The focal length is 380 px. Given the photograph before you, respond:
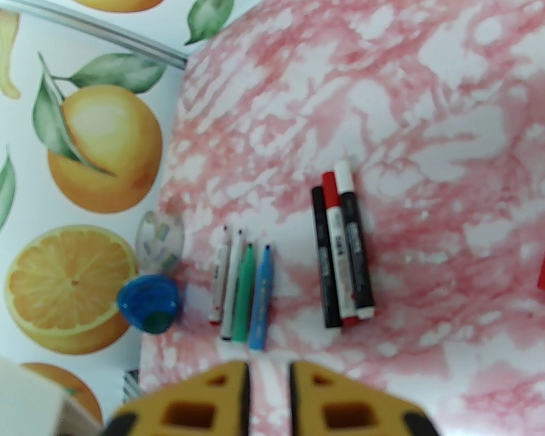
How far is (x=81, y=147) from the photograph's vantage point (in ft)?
2.257

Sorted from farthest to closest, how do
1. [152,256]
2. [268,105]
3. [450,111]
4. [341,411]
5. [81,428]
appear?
1. [152,256]
2. [268,105]
3. [450,111]
4. [81,428]
5. [341,411]

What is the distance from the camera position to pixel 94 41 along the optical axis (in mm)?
691

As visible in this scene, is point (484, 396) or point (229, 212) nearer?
point (484, 396)

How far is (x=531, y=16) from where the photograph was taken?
8.29 inches

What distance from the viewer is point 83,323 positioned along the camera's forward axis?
680 mm

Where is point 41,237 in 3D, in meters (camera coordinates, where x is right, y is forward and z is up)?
(-0.457, 0.635, -0.046)

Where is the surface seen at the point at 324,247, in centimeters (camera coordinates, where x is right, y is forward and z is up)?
(4.7, 33.9, -2.7)

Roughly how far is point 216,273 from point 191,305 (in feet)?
0.324

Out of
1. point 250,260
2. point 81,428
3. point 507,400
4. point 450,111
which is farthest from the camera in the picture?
point 250,260

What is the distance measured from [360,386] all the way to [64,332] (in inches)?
29.85

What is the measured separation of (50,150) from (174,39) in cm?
36.2

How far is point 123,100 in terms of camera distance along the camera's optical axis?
0.742 metres

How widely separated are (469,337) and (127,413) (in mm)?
242

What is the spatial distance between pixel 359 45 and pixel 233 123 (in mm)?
236

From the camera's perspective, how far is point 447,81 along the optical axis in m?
0.277

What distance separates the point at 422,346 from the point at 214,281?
0.941 ft

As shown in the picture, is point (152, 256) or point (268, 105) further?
point (152, 256)

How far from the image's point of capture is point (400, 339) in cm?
27.4

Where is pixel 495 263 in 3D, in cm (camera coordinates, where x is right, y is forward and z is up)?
(15.6, 22.6, -3.4)

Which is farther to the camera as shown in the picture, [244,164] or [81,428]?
[244,164]

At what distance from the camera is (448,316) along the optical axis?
0.811 feet

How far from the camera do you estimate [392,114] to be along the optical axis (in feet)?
1.050
